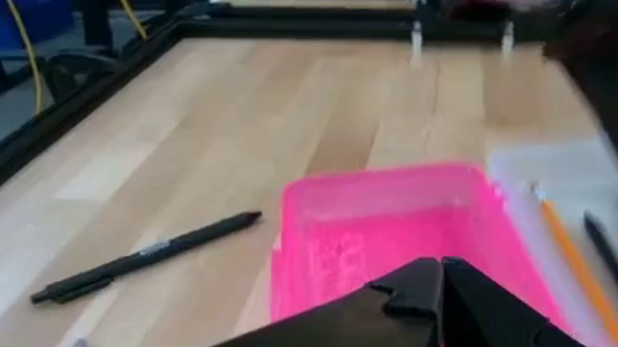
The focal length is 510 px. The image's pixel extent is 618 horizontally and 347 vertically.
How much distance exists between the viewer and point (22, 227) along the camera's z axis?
38.4 centimetres

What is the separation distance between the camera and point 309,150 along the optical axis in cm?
43.3

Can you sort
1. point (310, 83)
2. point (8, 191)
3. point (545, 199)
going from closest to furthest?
point (545, 199) < point (8, 191) < point (310, 83)

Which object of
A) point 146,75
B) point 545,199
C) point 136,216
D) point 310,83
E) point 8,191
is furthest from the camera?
point 146,75

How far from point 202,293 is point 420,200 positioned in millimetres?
153

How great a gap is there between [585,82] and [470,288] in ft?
0.614

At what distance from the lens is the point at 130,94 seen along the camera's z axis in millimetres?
559

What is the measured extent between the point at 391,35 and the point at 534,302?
1.460 ft

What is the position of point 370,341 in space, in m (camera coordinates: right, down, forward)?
(0.007, 0.020, 0.059)

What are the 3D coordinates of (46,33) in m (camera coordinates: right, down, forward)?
(-1.500, -0.806, 3.166)

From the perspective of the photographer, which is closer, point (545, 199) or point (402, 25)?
point (545, 199)

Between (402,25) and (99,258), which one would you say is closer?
(99,258)

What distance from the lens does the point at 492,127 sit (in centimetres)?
43.5

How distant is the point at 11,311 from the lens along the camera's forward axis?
31.5 cm

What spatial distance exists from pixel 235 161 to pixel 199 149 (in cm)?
4.2

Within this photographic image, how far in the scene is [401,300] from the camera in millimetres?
77

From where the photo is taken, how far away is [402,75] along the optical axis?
541mm

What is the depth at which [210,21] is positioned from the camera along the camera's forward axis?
694 mm

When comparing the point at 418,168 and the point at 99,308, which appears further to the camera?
the point at 418,168

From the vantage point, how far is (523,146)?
402 millimetres

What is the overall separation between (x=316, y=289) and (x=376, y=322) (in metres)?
0.236

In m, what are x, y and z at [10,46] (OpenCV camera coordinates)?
(-1.594, -0.685, 2.975)
